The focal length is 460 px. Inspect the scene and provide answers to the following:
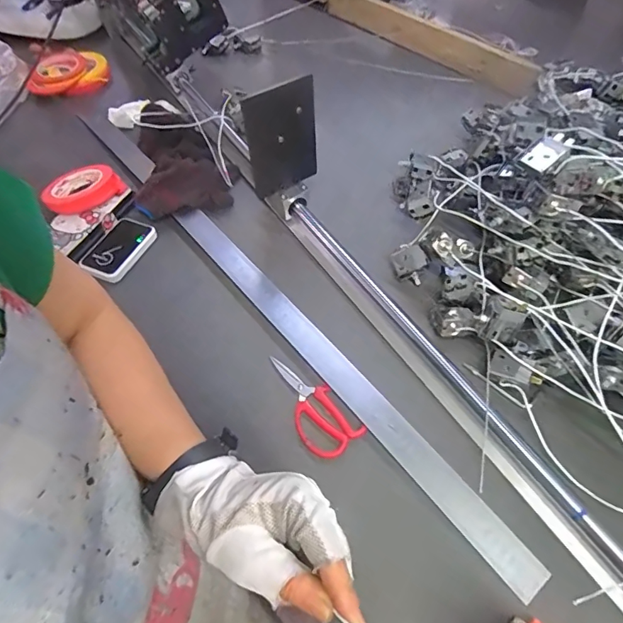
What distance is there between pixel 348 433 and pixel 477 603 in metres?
0.185

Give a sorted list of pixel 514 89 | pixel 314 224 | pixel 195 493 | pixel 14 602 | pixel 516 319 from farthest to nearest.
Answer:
pixel 514 89 → pixel 314 224 → pixel 516 319 → pixel 195 493 → pixel 14 602

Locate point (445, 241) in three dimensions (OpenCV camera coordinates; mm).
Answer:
(160, -84, 549)

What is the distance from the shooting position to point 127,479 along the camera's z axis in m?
0.311

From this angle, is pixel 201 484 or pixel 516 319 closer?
pixel 201 484

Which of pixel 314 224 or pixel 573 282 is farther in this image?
pixel 314 224

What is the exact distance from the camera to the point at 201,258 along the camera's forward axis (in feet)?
2.146

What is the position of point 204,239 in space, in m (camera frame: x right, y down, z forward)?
(-0.156, -0.105, 0.668)

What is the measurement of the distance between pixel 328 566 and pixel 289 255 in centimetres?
46.3

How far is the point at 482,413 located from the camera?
0.482 m

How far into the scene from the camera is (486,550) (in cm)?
42.8

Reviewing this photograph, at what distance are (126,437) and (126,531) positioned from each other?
2.32 inches

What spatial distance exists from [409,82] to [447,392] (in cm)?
66.1

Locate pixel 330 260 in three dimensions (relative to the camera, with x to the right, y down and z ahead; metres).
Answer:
(0.027, -0.071, 0.638)

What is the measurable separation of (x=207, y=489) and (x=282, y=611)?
0.651 feet

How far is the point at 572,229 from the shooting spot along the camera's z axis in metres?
0.486

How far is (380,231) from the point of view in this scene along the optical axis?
2.344ft

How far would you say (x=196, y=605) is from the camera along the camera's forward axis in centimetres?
36.1

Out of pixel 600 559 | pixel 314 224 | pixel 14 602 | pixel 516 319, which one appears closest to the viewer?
pixel 14 602

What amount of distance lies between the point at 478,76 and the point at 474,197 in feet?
1.300

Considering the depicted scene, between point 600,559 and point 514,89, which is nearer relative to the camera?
point 600,559

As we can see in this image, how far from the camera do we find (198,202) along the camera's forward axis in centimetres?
70.6

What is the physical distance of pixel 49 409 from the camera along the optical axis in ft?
0.747
